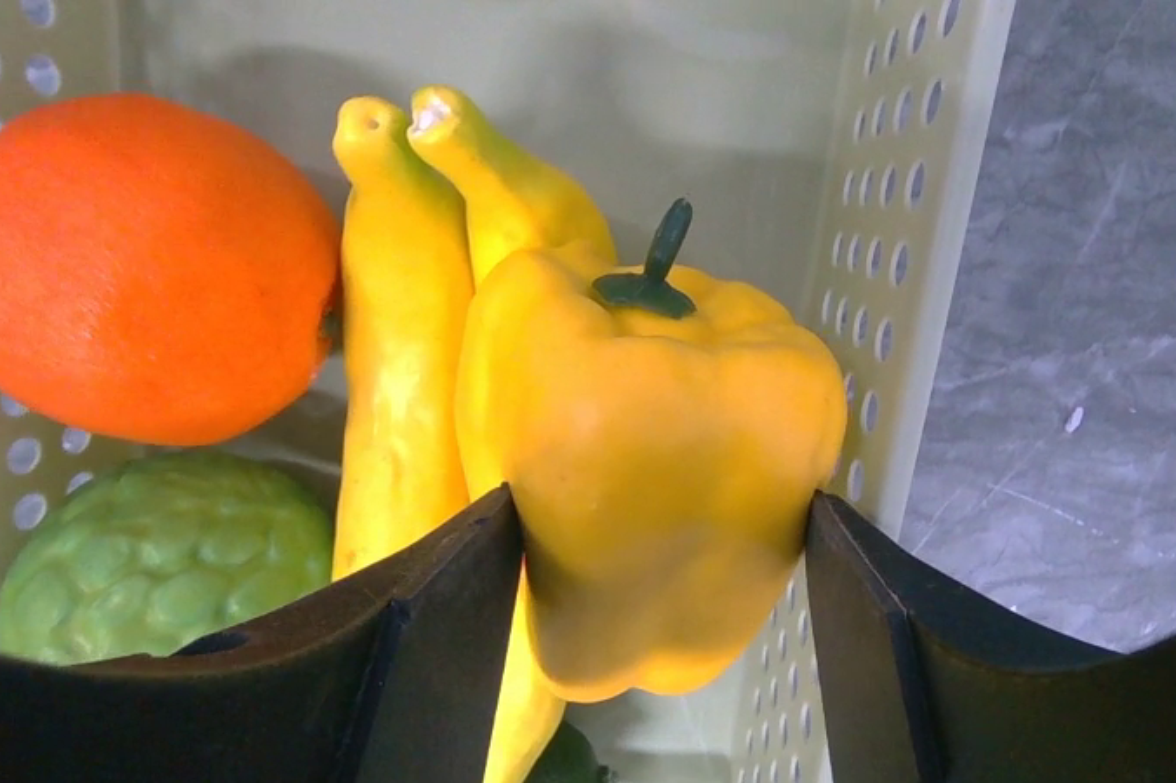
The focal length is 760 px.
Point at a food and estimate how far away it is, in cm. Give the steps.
Location: (143, 235)
Edges: (142, 94), (142, 441)
Span in pixels = 441 − 94 = 347 px
Actual span ≈ 7.2 cm
Distance from the camera = focal length × actual span / span in pixels = 760 × 7.2 / 347 = 15.8 cm
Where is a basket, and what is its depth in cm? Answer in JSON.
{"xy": [794, 112], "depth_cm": 20.4}
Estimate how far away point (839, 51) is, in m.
0.20
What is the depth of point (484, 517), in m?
0.12
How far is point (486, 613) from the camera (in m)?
0.12
